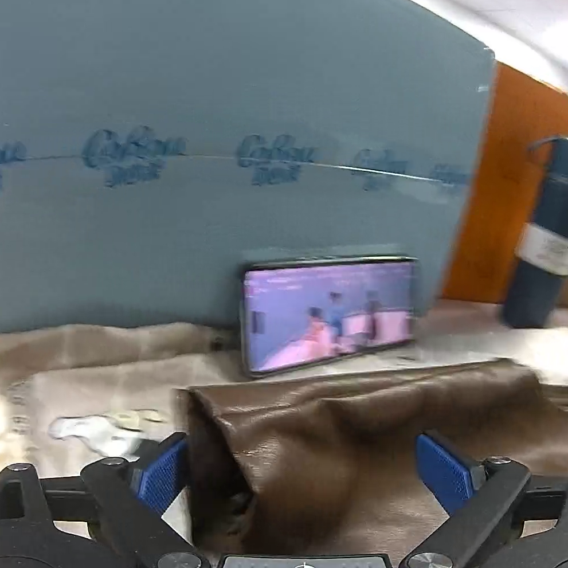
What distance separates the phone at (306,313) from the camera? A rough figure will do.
28 centimetres
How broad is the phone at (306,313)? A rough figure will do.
7 centimetres
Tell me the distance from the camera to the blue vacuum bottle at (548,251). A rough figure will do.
38 centimetres
